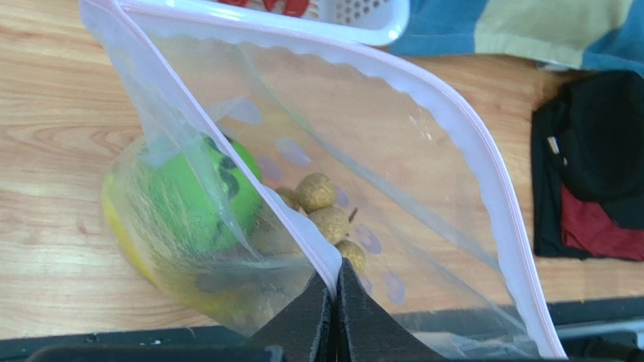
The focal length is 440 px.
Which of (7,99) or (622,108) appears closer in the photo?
(7,99)

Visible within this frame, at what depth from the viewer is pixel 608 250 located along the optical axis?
61.9 cm

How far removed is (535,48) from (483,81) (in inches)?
2.83

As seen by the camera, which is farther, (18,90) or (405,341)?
(18,90)

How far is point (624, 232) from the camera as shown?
634mm

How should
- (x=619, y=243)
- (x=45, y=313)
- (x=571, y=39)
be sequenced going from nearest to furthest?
(x=45, y=313) → (x=571, y=39) → (x=619, y=243)

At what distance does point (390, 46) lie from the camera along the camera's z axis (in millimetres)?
455

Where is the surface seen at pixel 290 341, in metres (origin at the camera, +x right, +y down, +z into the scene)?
(-0.006, 0.029, 0.079)

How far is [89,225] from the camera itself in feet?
1.26

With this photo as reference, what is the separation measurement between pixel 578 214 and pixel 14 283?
64.4cm

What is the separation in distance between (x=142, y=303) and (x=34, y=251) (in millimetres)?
96

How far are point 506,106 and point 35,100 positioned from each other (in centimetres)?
53.2

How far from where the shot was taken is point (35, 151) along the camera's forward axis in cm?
37.6

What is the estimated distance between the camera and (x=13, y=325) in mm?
354

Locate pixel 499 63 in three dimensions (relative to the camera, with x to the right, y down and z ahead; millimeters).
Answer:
(239, -158, 594)

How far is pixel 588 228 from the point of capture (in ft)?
1.96

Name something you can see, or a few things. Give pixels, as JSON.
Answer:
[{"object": "pinkish zip strip", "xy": [469, 134]}]

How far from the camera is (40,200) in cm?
37.3
